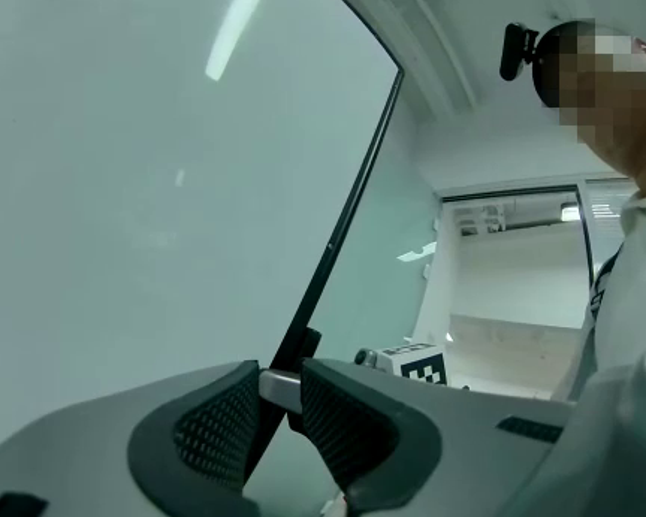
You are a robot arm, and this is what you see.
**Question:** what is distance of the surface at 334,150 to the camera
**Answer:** approximately 26.7 centimeters

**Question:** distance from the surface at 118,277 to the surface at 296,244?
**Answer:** approximately 16.2 centimeters

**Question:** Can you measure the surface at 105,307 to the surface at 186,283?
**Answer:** approximately 6.5 centimeters

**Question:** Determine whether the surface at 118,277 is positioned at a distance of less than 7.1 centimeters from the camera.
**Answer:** no

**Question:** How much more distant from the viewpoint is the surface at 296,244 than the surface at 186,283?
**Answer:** approximately 7.2 centimeters

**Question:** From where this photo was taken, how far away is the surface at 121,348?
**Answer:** approximately 12.0 centimeters

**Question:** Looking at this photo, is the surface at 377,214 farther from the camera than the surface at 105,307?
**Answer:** yes

